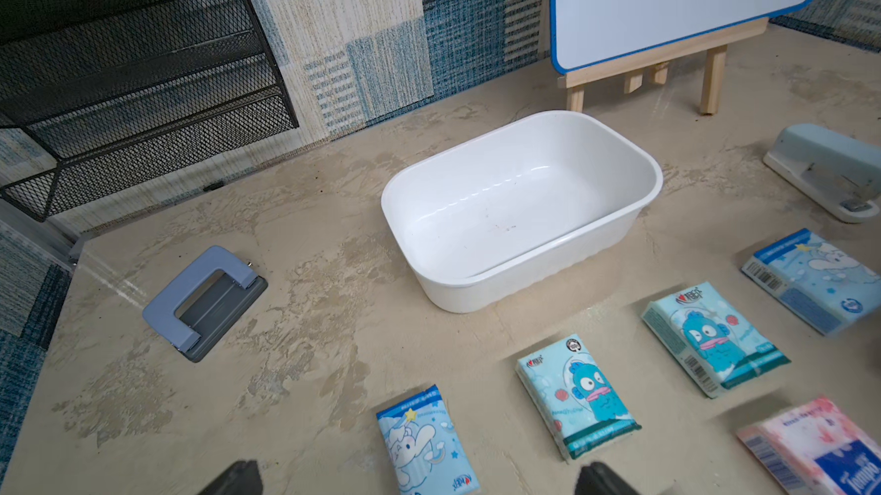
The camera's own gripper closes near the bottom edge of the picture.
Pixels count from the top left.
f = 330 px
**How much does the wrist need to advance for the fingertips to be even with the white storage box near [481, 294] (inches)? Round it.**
7 inches

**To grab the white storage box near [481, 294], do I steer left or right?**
right

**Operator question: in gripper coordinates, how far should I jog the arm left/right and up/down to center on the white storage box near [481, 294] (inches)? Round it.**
right by 2 inches, down by 2 inches

